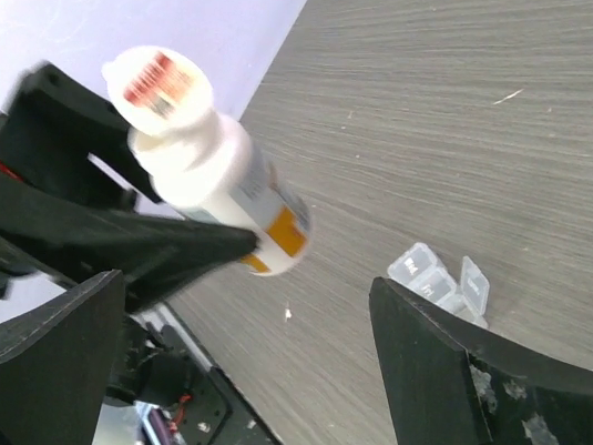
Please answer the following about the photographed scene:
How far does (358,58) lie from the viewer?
0.62 metres

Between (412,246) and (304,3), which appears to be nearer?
(412,246)

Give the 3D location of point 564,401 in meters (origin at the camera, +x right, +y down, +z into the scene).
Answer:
(0.033, 0.022, 0.061)

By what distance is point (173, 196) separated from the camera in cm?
21.0

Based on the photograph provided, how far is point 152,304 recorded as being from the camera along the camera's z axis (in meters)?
0.24

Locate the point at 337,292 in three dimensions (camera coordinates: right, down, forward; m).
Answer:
(0.039, 0.069, 0.478)

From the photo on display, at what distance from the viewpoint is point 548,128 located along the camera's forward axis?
0.40m

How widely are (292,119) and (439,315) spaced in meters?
0.58

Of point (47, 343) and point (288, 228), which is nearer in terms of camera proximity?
point (47, 343)

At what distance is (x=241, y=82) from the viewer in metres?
0.84

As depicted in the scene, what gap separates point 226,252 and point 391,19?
1.581 feet

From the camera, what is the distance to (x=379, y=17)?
0.62 metres

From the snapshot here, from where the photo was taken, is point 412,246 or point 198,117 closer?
point 198,117

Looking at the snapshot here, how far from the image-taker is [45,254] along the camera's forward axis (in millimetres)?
200

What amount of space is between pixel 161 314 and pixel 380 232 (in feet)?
1.21

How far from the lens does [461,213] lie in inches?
16.61

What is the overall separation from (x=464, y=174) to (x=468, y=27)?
17.5 centimetres

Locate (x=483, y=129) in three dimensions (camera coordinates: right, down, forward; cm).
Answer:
(16.5, -8.2, 44.4)

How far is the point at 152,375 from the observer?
51.9cm

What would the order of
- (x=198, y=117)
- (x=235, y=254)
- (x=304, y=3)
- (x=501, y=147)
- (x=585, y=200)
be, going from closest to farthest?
(x=198, y=117), (x=235, y=254), (x=585, y=200), (x=501, y=147), (x=304, y=3)

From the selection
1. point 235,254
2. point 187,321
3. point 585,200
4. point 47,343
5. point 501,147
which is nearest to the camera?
point 47,343

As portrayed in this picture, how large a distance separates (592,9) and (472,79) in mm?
102

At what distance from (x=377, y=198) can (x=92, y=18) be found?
502 millimetres
